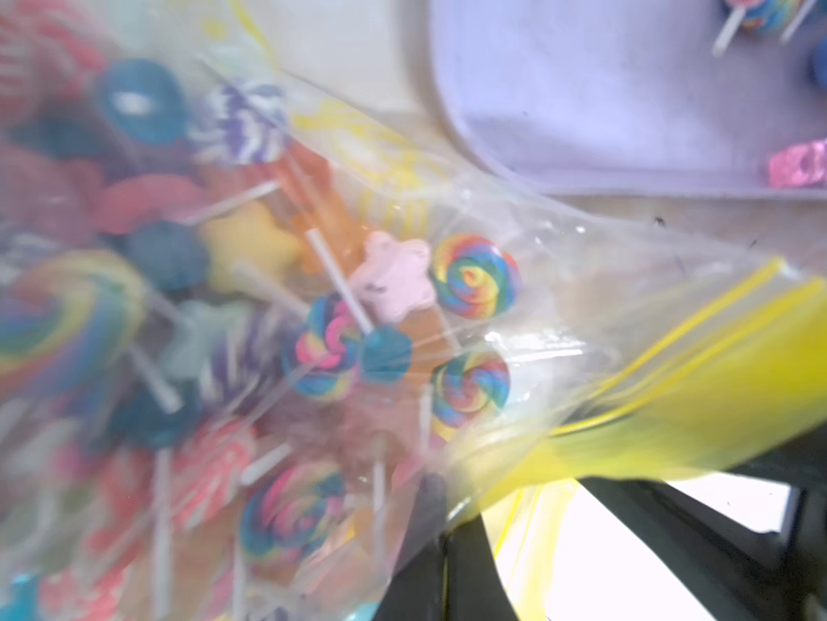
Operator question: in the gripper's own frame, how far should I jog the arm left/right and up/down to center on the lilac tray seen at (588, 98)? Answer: 1.8 inches to the right, then 3.6 inches up.
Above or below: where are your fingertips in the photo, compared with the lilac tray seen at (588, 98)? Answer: Below.
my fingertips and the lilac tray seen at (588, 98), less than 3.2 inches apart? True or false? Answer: False.
